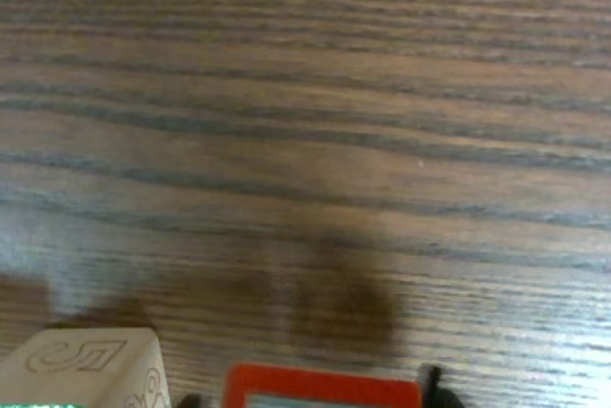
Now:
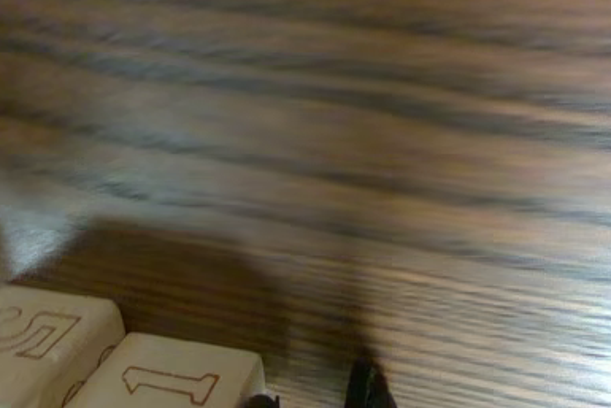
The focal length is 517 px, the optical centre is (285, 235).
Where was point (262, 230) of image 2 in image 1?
[278, 250]
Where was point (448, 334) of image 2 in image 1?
[431, 326]
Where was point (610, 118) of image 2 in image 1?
[528, 144]
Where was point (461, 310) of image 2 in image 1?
[439, 303]
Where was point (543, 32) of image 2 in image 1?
[478, 89]
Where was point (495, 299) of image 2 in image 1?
[465, 290]
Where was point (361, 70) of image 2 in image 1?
[355, 119]
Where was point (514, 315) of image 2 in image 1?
[481, 302]
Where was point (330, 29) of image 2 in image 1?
[333, 90]
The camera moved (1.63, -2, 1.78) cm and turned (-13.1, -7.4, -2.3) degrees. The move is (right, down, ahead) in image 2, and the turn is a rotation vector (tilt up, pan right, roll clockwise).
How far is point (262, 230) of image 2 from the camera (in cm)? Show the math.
Match in image 1: (278, 250)
Lens distortion: small
Corrected for the turn = (278, 250) rotated by (13.1, 7.4, 2.3) degrees = (348, 131)
Shift in y = 131 - 230 = -99 px
Pixels from centre = 131 - 235 = -104 px
Depth = (focal length × move down - pixels from centre × move ahead) / shift = (517 × (-2) - (-104) × 1.78) / (-99) = (-1034 - (-185.12)) / (-99) = -848.88 / (-99) = 8.6 cm
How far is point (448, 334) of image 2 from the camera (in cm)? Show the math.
Match in image 1: (431, 326)
Lens distortion: small
Corrected for the turn = (431, 326) rotated by (13.1, 7.4, 2.3) degrees = (502, 215)
Shift in y = 215 - 334 = -119 px
Pixels from centre = 215 - 235 = -20 px
Depth = (focal length × move down - pixels from centre × move ahead) / shift = (517 × (-2) - (-20) × 1.78) / (-119) = (-1034 - (-35.6)) / (-119) = -998.4 / (-119) = 8.4 cm
